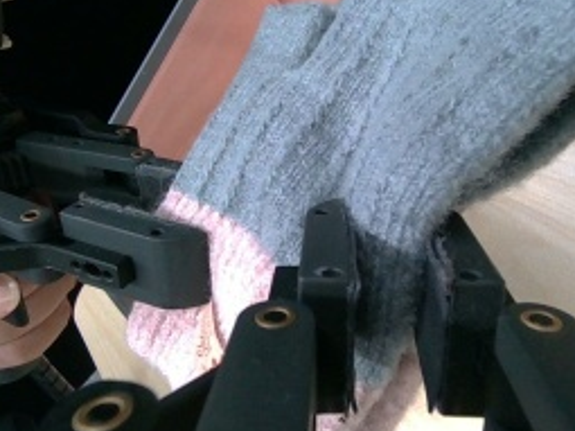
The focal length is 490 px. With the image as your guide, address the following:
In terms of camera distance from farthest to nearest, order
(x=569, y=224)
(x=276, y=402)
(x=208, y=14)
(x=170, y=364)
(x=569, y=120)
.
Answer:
(x=208, y=14)
(x=569, y=224)
(x=170, y=364)
(x=569, y=120)
(x=276, y=402)

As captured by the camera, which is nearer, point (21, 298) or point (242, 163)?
point (242, 163)

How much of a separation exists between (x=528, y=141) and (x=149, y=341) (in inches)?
4.89

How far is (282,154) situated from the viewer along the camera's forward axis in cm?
12.0

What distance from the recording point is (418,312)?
0.090 metres

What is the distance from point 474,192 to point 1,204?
128mm

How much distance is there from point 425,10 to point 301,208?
0.051 meters

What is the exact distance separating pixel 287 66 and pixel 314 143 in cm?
3.3

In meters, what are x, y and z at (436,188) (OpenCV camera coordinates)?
(0.027, -0.005, 0.086)

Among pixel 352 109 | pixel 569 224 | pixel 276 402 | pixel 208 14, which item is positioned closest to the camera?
pixel 276 402

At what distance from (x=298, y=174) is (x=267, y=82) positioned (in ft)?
0.116

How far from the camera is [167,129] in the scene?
0.408 meters

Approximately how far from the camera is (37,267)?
14.2 centimetres

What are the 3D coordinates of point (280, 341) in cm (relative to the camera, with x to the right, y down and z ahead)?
(-0.1, 1.6, 6.5)

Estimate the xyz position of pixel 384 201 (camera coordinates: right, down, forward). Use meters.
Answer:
(0.019, -0.003, 0.093)

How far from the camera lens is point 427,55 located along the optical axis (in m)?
0.093

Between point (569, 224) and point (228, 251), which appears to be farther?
point (569, 224)

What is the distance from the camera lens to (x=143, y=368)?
39.3 cm

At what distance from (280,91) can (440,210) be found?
0.203 feet

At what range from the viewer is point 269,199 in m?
0.120

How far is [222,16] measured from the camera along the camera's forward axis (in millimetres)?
403

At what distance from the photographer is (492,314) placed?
71mm

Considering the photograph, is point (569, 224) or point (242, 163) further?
point (569, 224)
